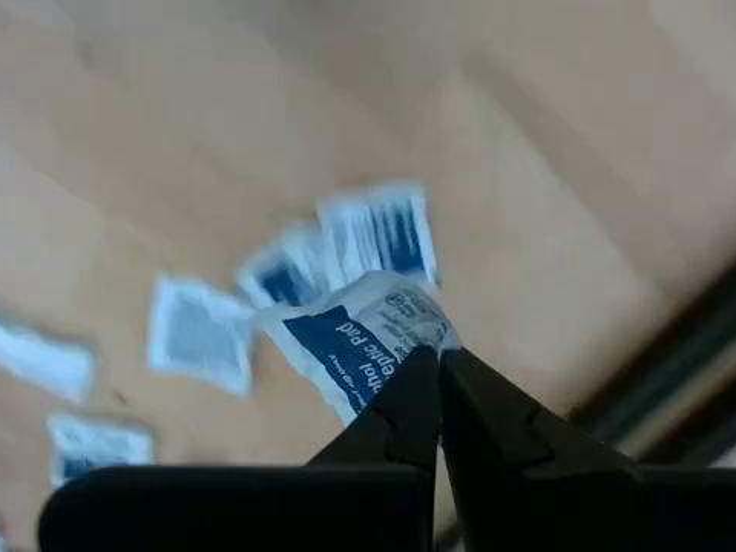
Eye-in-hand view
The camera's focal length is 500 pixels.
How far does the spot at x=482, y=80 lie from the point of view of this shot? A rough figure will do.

19 centimetres.

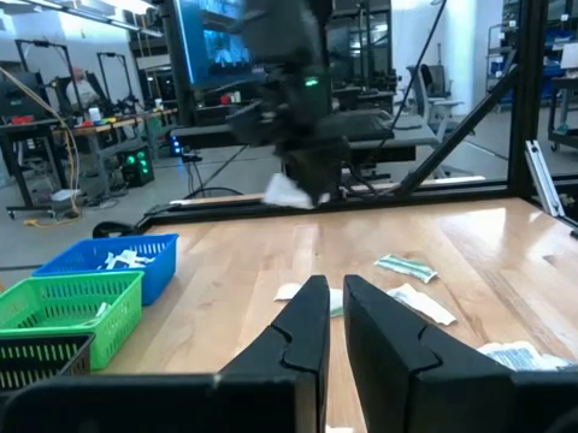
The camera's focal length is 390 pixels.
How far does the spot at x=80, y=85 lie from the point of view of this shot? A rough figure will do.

411 centimetres.

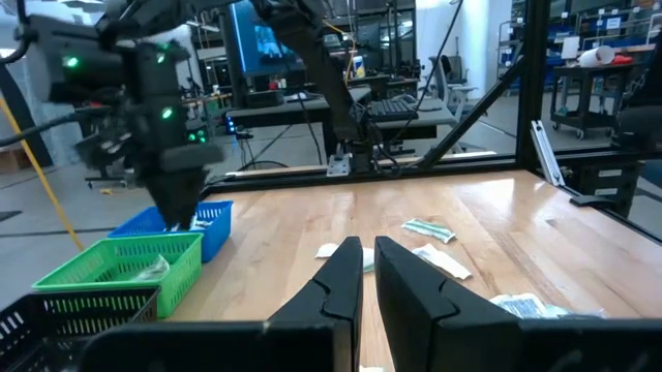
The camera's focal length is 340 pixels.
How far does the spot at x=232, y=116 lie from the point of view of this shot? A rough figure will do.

120 centimetres.

